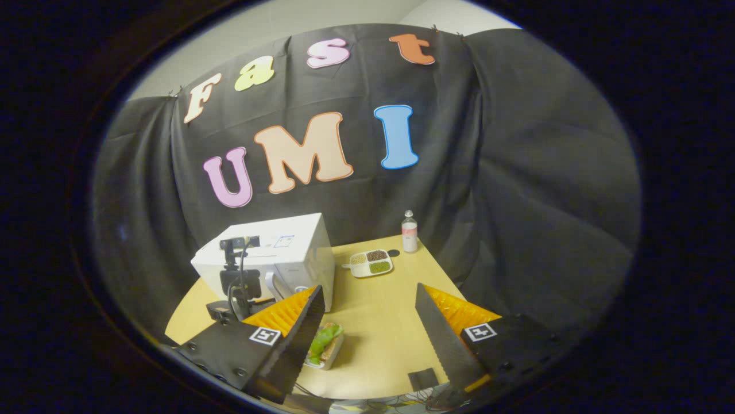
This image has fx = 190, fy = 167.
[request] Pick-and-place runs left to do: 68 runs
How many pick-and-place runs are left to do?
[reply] There are 68 pick-and-place runs left to do.
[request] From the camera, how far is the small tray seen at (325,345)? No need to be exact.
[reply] 0.28 meters.
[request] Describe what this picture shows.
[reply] A fisheye view past two gripper fingers shows a light wooden table with a white box-shaped appliance, a bottle and some dishes, in front of a black curtain with colorful letters on it.
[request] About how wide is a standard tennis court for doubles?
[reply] A doubles tennis court is about 11 meters (36 feet) wide.
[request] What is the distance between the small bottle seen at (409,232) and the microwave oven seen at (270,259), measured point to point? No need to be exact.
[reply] 0.50 meters.
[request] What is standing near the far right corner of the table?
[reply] A bottle
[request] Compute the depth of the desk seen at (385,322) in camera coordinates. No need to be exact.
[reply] 0.43 meters.
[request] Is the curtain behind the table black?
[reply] Yes, the curtain behind the table is black.
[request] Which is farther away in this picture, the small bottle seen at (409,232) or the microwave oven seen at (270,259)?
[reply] The small bottle.
